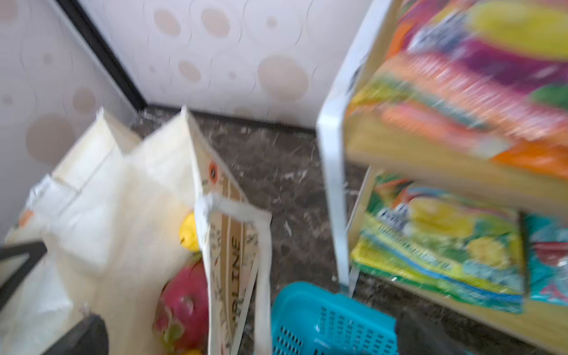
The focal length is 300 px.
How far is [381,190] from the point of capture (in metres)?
0.320

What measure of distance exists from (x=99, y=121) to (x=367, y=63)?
0.848 feet

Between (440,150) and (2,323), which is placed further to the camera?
(2,323)

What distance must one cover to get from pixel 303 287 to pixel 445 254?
0.154 m

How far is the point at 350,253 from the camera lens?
12.59 inches

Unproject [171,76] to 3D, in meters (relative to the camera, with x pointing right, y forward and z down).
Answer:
(-0.271, 0.670, -0.227)

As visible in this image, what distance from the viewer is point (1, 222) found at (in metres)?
0.537

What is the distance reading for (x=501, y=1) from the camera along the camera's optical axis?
15.5cm

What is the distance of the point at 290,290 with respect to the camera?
0.363m

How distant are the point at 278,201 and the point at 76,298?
13.04 inches

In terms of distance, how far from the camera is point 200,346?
1.291 feet

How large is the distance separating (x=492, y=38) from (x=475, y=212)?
176 mm

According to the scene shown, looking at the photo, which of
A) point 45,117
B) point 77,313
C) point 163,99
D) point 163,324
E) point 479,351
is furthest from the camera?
point 163,99

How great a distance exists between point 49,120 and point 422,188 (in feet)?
2.331

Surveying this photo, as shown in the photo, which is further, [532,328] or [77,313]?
[77,313]

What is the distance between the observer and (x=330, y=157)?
17.9 centimetres

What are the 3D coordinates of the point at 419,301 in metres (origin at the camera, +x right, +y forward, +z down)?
(0.181, 0.439, 0.156)

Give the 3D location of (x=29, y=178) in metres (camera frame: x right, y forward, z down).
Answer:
(-0.537, 0.571, 0.003)

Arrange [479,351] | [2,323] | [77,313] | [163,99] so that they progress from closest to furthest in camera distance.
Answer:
[2,323]
[77,313]
[479,351]
[163,99]

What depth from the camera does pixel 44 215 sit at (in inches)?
11.21

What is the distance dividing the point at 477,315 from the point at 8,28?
2.608ft

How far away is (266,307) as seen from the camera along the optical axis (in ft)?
1.031

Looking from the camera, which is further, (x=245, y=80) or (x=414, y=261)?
(x=245, y=80)
